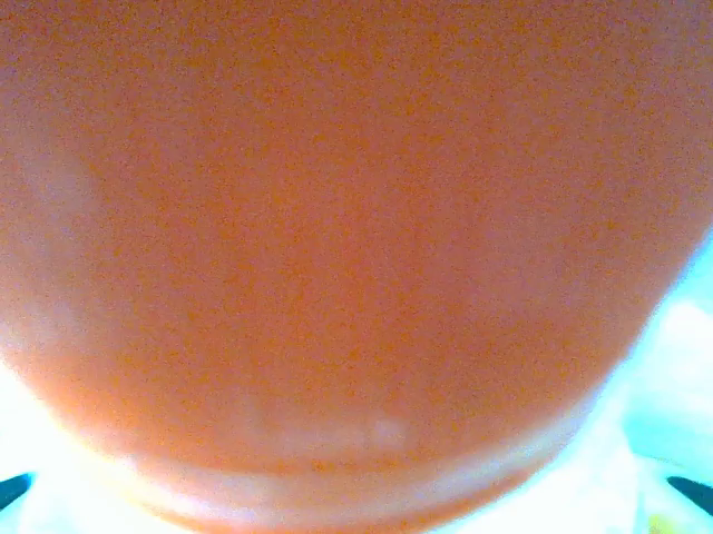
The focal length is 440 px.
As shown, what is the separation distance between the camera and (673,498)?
5.8 centimetres

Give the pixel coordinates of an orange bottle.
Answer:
[334, 256]
